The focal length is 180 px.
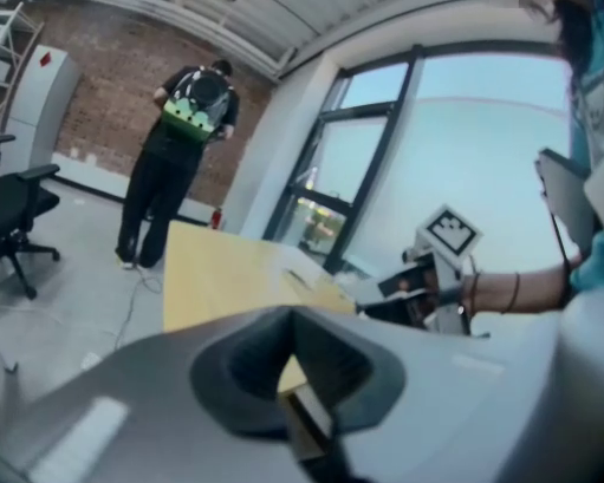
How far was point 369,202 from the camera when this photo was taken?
112.4 cm

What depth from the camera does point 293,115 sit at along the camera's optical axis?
147.0cm

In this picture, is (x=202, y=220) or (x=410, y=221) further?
(x=202, y=220)

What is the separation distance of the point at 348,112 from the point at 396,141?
590 mm

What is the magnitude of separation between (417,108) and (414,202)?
2.311 ft

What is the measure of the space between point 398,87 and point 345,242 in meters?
1.298

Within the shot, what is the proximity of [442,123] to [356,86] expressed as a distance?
1017mm

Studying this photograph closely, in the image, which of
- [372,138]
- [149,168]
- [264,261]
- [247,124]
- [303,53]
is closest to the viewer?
[264,261]

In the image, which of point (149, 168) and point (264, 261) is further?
point (149, 168)

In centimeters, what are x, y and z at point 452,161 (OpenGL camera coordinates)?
(86.7, 42.5, -78.9)

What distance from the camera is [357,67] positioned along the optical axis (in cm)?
132.0

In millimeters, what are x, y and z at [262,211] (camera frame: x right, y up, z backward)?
(-396, 297, -1759)

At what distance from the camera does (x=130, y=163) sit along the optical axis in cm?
151.8

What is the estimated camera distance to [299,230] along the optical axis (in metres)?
1.637

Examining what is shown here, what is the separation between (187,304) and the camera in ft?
0.952

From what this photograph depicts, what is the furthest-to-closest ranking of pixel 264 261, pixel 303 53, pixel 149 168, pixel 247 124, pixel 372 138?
pixel 247 124
pixel 303 53
pixel 372 138
pixel 149 168
pixel 264 261

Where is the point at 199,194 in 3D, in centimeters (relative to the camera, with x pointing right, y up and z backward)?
(-146.4, 64.7, -223.6)

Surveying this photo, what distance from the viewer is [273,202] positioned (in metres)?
1.774

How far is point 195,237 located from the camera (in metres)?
0.536

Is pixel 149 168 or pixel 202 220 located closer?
pixel 149 168

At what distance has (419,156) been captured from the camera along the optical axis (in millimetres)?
929

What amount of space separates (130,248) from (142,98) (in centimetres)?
191.2

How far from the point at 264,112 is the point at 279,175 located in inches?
52.53
